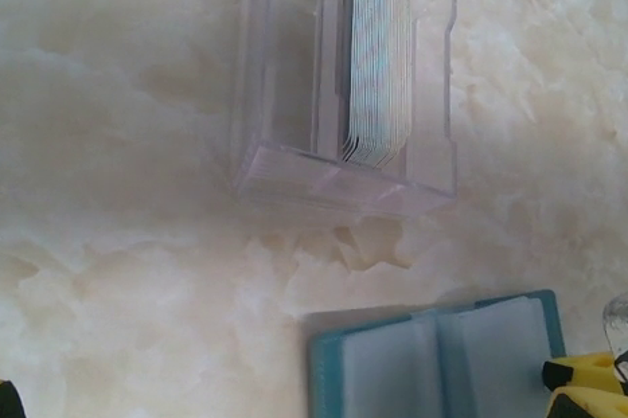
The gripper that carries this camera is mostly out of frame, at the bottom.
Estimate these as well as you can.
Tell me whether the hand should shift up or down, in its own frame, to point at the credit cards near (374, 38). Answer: Move up.
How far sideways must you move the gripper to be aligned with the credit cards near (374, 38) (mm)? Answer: It comes to 30 millimeters right.
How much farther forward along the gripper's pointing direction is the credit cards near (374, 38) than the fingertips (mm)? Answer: Around 110 millimeters forward.
